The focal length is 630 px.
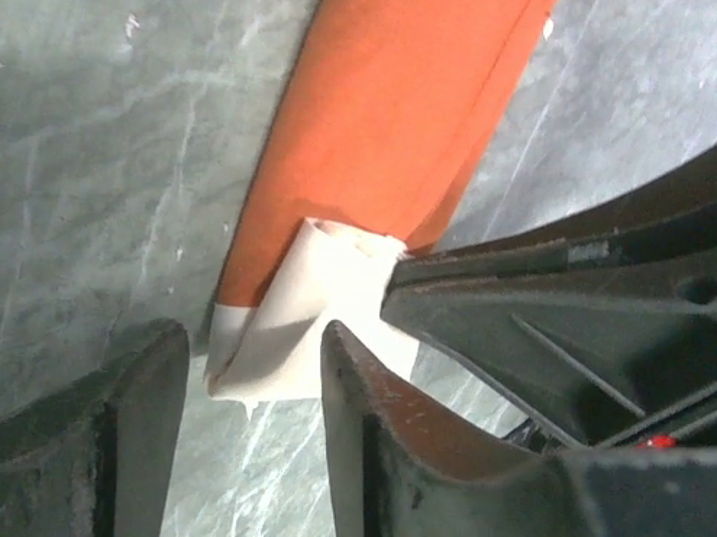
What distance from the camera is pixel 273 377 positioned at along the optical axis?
15.9 centimetres

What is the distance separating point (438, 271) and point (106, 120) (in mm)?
112

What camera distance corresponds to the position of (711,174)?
0.19 metres

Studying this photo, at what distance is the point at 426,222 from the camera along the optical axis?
0.20 m

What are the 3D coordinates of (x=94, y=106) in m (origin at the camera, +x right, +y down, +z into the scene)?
(-0.048, -0.030, 0.109)

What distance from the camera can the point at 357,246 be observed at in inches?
6.75

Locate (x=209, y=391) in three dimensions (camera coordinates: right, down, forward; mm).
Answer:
(-39, 32, 160)

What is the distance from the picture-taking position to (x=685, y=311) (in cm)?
17.0

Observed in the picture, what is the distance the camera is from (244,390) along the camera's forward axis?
155 millimetres

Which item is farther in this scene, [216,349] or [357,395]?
[216,349]

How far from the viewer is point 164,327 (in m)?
0.14

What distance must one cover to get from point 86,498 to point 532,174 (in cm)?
23.2

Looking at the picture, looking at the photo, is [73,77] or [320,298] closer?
[73,77]

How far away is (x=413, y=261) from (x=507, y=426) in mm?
227

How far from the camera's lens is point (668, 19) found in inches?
12.45

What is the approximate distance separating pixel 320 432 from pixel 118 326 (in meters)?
0.11

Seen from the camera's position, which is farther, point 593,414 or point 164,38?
point 593,414

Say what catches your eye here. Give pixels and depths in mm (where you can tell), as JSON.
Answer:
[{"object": "orange strip", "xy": [414, 64], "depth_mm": 156}, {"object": "cream band", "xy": [297, 317]}]
